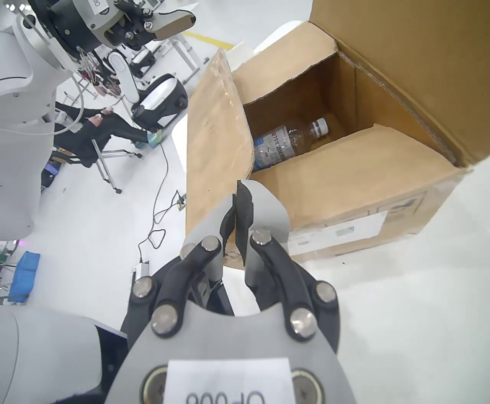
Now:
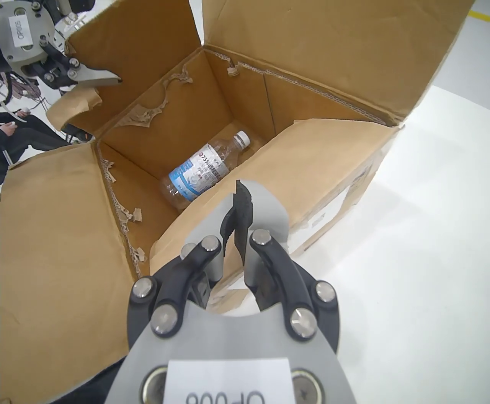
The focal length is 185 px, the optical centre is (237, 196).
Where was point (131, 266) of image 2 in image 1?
hidden
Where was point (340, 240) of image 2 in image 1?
[414, 262]
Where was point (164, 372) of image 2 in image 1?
on the gripper
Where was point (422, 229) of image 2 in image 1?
out of view
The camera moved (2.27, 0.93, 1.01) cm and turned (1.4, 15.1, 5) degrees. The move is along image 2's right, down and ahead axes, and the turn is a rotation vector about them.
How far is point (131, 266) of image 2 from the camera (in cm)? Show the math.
Match in image 1: hidden, so can't triangulate
Depth by eye ≈ 15.7 cm
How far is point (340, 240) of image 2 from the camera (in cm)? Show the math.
Match in image 1: (414, 262)
Lens distortion: too large to triangulate
Depth by eye ≈ 25.0 cm
